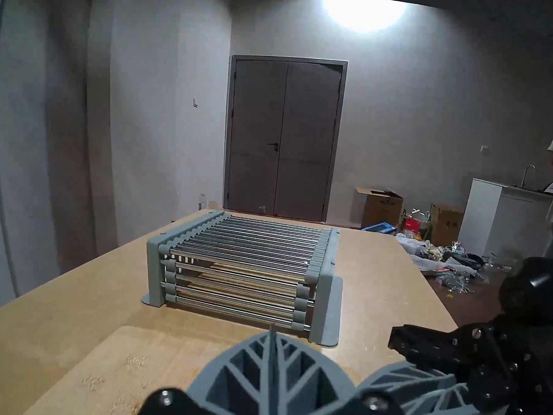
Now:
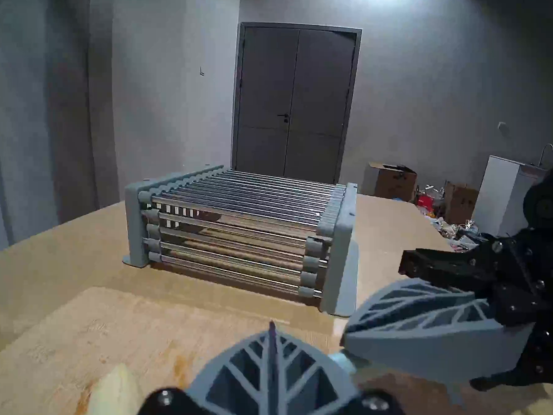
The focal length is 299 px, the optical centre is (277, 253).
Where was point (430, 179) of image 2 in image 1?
[416, 203]
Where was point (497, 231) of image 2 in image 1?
[482, 253]
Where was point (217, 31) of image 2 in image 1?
[209, 64]
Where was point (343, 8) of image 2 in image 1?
[330, 40]
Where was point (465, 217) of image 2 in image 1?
[451, 239]
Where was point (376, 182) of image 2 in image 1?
[364, 207]
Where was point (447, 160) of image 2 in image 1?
[432, 184]
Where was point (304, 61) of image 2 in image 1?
[293, 93]
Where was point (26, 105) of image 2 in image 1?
[27, 138]
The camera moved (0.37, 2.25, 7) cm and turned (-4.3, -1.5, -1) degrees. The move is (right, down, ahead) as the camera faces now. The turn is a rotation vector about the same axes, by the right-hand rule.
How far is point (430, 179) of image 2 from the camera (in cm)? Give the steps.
Same point in image 1: (416, 203)
Lens distortion: small
With the camera's turn undone = (416, 203) rotated by (4.3, 1.5, 1) degrees = (429, 181)
Parallax in y = 181 − 179 = 2 px, too small to triangulate
Depth ≈ 390.9 cm
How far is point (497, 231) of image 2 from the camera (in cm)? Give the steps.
Same point in image 1: (482, 253)
Lens distortion: too large to triangulate
Depth ≈ 313.7 cm
